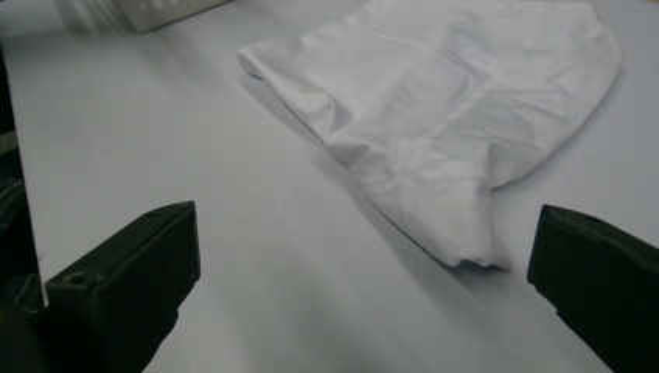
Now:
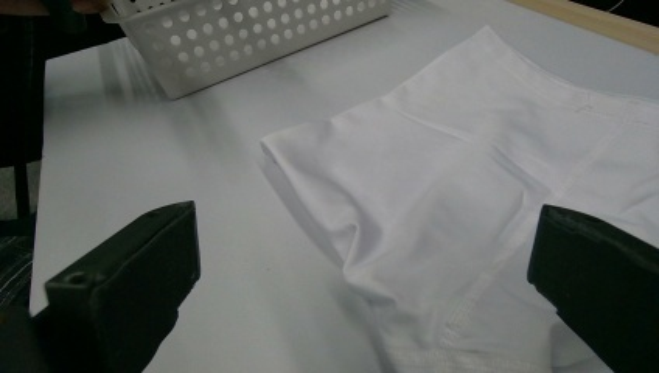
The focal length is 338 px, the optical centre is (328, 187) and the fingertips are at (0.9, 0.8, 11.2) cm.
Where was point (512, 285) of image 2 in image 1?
[460, 129]
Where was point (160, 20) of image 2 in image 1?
out of view
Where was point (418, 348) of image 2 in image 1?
[389, 178]
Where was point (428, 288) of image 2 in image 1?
[394, 136]
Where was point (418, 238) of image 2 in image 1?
[384, 110]
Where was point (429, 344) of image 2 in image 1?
[398, 172]
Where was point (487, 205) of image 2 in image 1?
[439, 86]
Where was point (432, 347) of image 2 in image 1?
[400, 173]
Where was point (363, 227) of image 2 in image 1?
[337, 107]
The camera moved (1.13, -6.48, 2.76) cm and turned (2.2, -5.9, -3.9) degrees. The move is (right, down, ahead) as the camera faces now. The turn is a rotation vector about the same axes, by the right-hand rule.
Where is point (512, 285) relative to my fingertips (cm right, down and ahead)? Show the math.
Same point in image 1: (460, 129)
Lens distortion: small
Without the rotation = (460, 129) rotated by (-2.2, 5.9, 3.9) degrees = (504, 151)
Shift in y = 151 - 285 = -134 px
Pixels from centre = 151 - 187 = -36 px
Depth = (focal length * move down - pixels from centre * move ahead) / shift = (338 * (-6.48) - (-36) * 2.76) / (-134) = (-2190.24 - (-99.36)) / (-134) = -2090.88 / (-134) = 15.6 cm
Right of the camera = (x - centre x) * depth / focal length = (512 - 328) * 15.6 / 338 = 8.5 cm
Down from the camera = (y - centre y) * depth / focal length = (285 - 187) * 15.6 / 338 = 4.5 cm
Offset = (right, down, depth) - fingertips = (8.5, 4.5, 15.6) - (0.9, 0.8, 11.2) = (7.6, 3.7, 4.4) cm
Between the fingers? no
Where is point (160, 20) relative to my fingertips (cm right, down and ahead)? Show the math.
Same point in image 1: out of view, so can't triangulate
Depth: about 27.6 cm
Right of the camera = (x - centre x) * depth / focal length = (160 - 328) * 27.6 / 338 = -13.7 cm
Down from the camera = (y - centre y) * depth / focal length = (20 - 187) * 27.6 / 338 = -13.6 cm
Offset = (right, down, depth) - fingertips = (-13.7, -13.6, 27.6) - (0.9, 0.8, 11.2) = (-14.6, -14.4, 16.4) cm
Between the fingers? no
